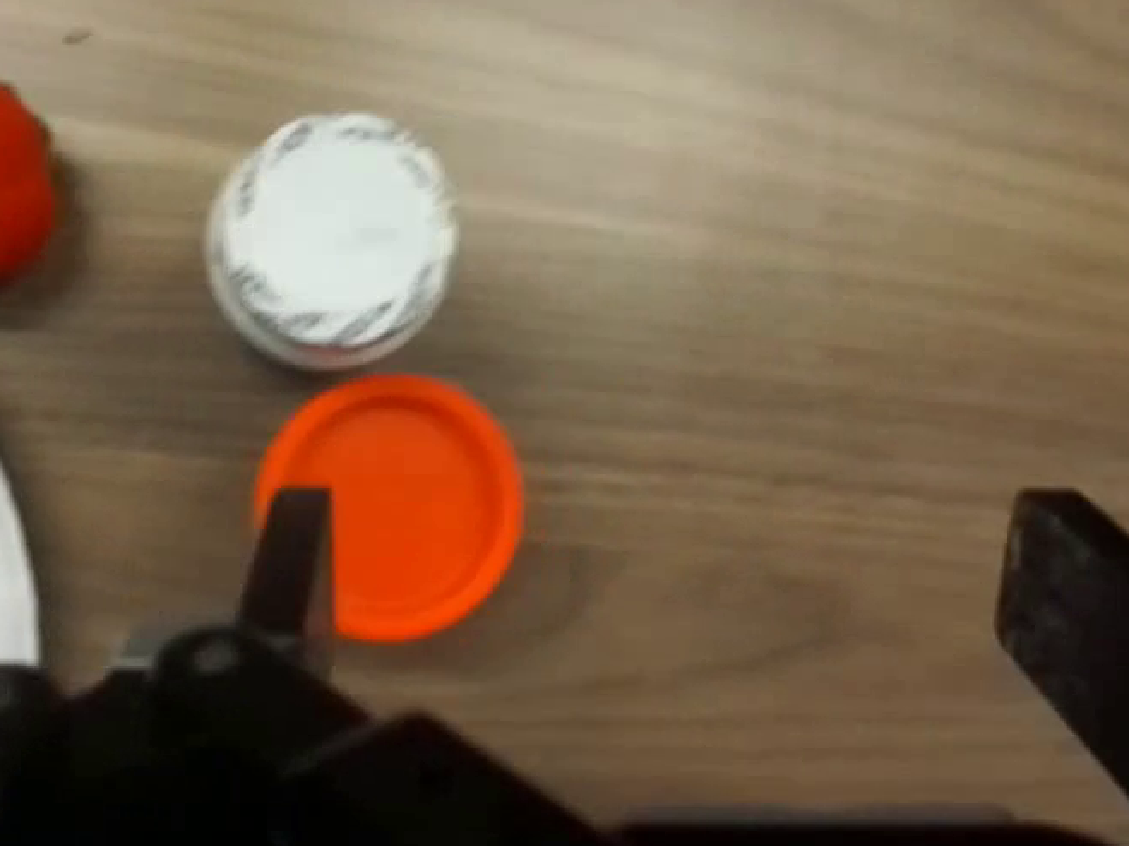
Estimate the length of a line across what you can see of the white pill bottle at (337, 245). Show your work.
True size ≈ 4.0 cm
Edge pixels: (248, 156), (420, 328)
Size in the image = √((420 - 248)² + (328 - 156)²) = 243 px
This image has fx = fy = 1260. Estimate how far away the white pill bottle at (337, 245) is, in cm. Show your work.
Depth = focal length · true size / size in the image = 1260 · 4.0 / 243 = 20.7 cm
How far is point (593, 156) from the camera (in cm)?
30.2
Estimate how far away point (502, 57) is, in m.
0.299
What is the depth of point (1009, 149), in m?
0.316
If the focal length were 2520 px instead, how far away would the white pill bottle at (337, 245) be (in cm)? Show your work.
Depth = focal length · true size / size in the image = 2520 · 4.0 / 243 = 41.5 cm
